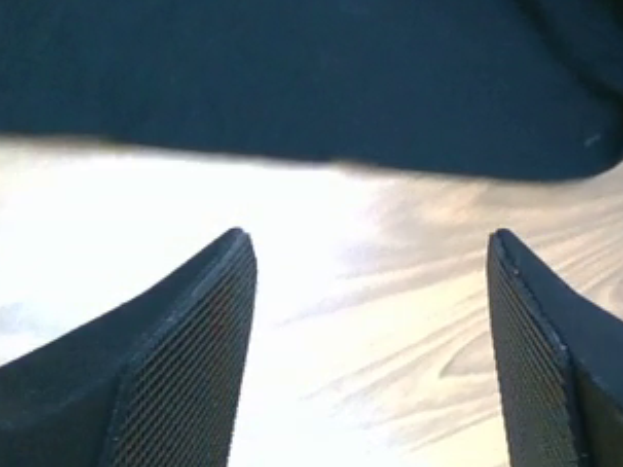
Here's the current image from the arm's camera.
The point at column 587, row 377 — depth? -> 0.080 m
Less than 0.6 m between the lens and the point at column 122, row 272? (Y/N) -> Y
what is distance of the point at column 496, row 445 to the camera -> 0.346 m
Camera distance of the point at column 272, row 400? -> 0.295 m
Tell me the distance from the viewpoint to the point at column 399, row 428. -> 0.321 m
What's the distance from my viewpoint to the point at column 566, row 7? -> 0.435 m
